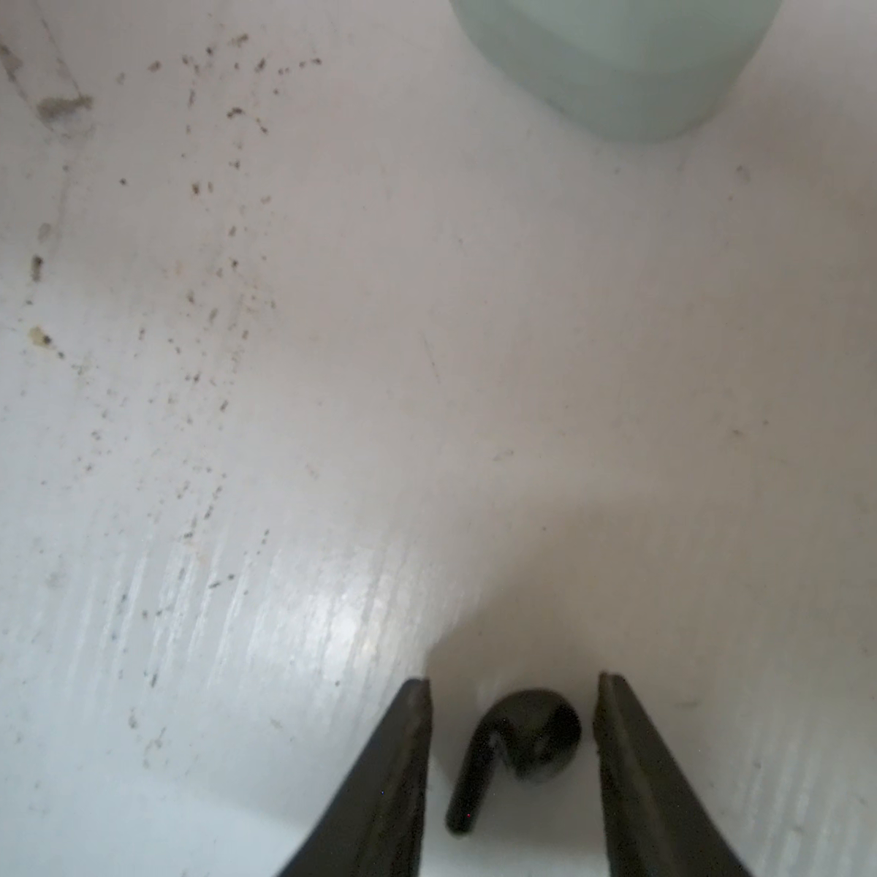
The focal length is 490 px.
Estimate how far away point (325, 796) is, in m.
0.10
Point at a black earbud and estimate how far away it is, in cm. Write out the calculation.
Position in the image: (530, 729)
Edge pixels: (456, 785), (572, 707)
Span in the image = √((572 − 456)² + (785 − 707)²) = 140 px
Real span ≈ 2.8 cm
Depth = focal length × real span ÷ span in the image = 490 × 2.8 ÷ 140 = 9.8 cm
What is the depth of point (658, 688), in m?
0.10
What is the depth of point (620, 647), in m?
0.10
